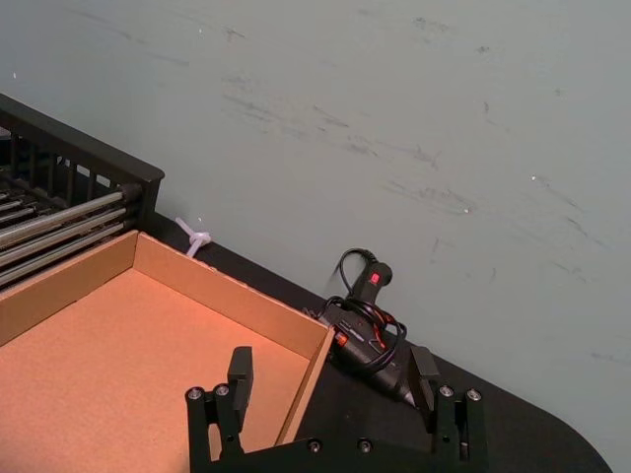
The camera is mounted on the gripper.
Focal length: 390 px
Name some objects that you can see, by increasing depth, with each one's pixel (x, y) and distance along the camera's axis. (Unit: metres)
1. cardboard box: [102, 350], 0.275 m
2. black heat gun: [368, 343], 0.336 m
3. black roller rack: [65, 191], 0.404 m
4. white plastic clip: [197, 239], 0.411 m

